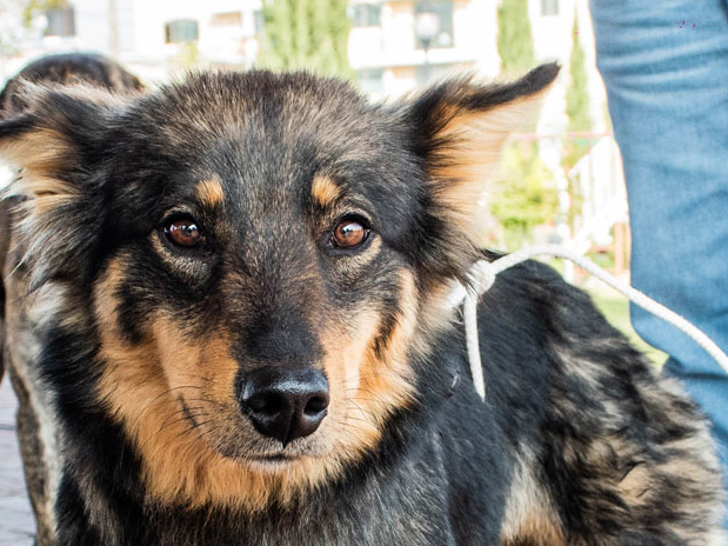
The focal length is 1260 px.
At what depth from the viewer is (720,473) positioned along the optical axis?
339 centimetres

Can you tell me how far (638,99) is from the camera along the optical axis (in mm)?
3288

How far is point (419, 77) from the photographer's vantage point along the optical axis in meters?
71.0

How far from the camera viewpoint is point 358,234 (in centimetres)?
287

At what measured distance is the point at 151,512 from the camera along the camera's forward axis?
9.10 ft

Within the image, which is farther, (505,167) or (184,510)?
(505,167)

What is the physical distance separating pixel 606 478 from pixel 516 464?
24 cm

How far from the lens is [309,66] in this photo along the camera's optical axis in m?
3.70

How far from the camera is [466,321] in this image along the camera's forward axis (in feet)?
10.1

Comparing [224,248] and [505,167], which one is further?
[505,167]

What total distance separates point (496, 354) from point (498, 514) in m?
0.42

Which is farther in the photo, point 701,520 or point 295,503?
point 701,520

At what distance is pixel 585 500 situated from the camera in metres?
3.29

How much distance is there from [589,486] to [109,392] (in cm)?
128

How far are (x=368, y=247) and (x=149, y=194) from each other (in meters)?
0.50

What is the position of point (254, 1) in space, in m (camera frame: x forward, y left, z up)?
(72.31, 6.11, 15.25)

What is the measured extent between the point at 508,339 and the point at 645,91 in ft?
2.45

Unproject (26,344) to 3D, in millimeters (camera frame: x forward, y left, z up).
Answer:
(4589, 1197, -255)

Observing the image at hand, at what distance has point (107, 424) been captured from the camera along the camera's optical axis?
2.85 meters

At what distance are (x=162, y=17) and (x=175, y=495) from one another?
257ft

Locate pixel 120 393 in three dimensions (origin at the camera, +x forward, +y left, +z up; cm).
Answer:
(282, 53, -27)
